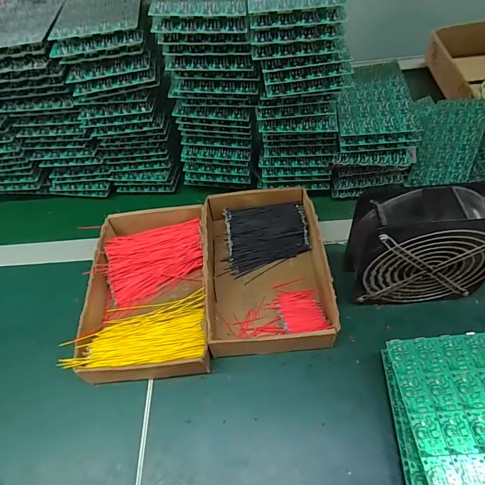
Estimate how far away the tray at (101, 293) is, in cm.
47.0
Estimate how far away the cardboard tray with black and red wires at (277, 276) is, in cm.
48.1
